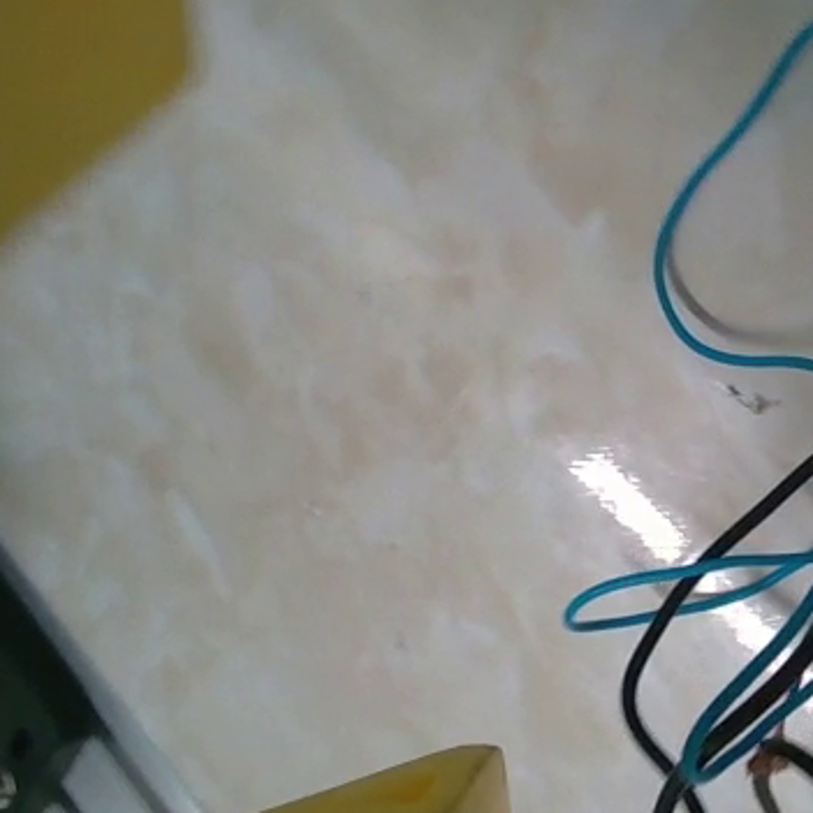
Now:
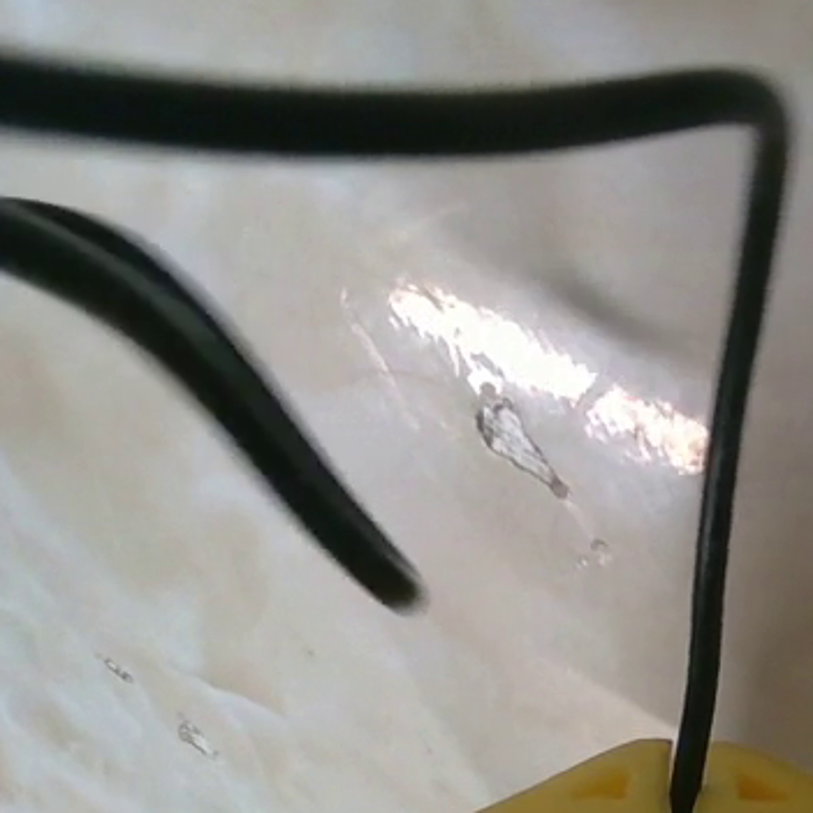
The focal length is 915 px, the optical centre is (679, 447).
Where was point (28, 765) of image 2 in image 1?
out of view
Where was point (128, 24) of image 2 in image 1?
out of view
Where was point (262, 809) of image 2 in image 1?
out of view
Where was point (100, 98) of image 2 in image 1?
out of view
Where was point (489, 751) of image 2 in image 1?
out of view
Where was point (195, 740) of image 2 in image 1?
out of view
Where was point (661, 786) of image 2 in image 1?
on the gripper
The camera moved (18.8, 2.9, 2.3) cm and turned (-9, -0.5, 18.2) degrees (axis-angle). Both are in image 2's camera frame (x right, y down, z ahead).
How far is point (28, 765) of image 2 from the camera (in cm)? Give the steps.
Match in image 1: out of view, so can't triangulate
Estimated depth ≈ 15.4 cm
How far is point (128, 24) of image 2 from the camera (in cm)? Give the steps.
Match in image 1: out of view, so can't triangulate
Estimated depth ≈ 9.3 cm
